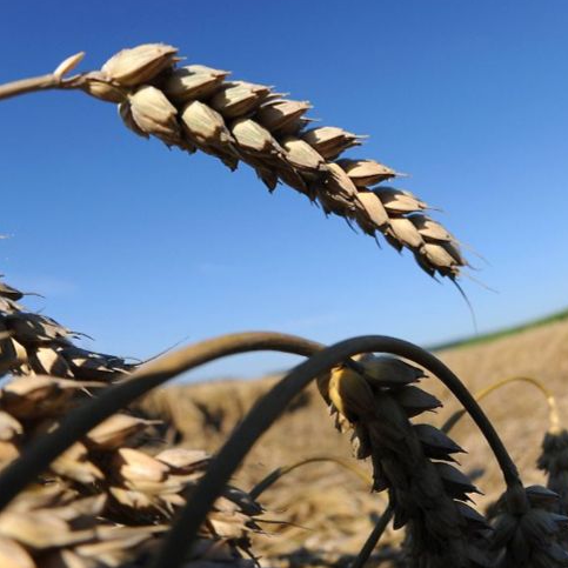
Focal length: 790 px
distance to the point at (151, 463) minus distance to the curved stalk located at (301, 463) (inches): -8.0
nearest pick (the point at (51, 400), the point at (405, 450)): point at (51, 400)
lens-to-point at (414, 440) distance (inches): 8.5
